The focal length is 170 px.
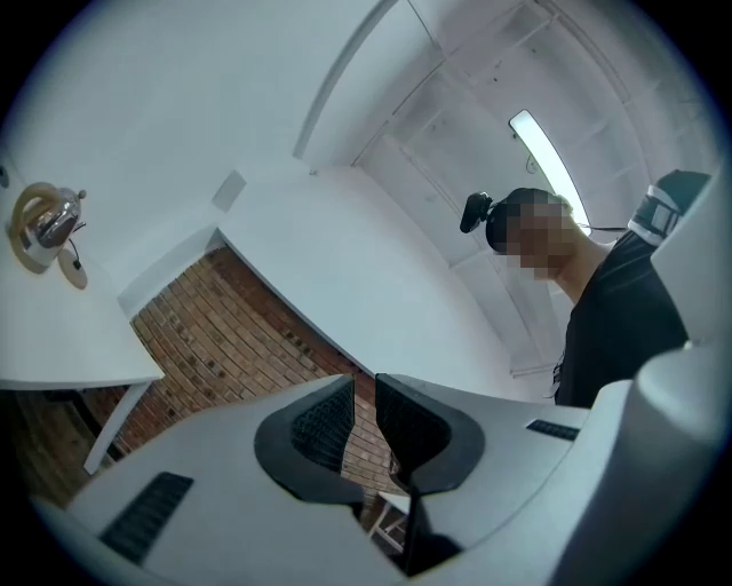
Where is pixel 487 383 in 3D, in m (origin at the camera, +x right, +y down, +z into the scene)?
(1.612, 1.217, 1.841)

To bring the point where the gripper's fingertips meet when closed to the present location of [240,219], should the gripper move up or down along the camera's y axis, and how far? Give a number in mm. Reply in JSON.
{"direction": "up", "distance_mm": 491}

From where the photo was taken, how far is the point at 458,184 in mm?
1519

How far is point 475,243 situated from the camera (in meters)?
1.746

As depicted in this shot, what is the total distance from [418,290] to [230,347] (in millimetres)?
1482

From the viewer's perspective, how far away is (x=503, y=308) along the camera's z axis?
6.805 feet

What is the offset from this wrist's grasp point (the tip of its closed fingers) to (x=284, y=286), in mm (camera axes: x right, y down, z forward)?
(-460, -82, 798)

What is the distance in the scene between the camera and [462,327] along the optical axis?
6.020 ft

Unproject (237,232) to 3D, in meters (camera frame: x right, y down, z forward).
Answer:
(-0.736, -0.340, 0.832)

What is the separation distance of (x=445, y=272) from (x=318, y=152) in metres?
1.802

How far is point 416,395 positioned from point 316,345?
3.448ft

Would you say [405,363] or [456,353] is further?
[456,353]

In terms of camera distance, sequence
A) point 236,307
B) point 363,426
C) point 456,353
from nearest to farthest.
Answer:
1. point 236,307
2. point 363,426
3. point 456,353

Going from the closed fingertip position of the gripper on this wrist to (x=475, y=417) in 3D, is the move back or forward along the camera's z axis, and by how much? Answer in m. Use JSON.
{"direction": "back", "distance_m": 0.058}

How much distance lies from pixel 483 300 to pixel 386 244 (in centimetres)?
171.7

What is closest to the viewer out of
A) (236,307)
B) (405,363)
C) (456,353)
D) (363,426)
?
(236,307)

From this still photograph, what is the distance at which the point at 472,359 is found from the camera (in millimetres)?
1776

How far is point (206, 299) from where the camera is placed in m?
0.757

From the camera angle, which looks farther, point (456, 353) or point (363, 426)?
point (456, 353)

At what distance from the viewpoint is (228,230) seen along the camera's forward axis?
80.3cm

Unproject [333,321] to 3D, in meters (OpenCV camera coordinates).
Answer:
(-0.191, 0.174, 1.009)

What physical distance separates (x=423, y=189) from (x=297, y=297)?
65.83 inches

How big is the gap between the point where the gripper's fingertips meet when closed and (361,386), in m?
1.143

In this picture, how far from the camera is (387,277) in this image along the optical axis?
138.1 cm

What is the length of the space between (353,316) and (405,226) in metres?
1.242

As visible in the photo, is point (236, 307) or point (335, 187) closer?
point (236, 307)

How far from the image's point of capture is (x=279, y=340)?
0.923 metres
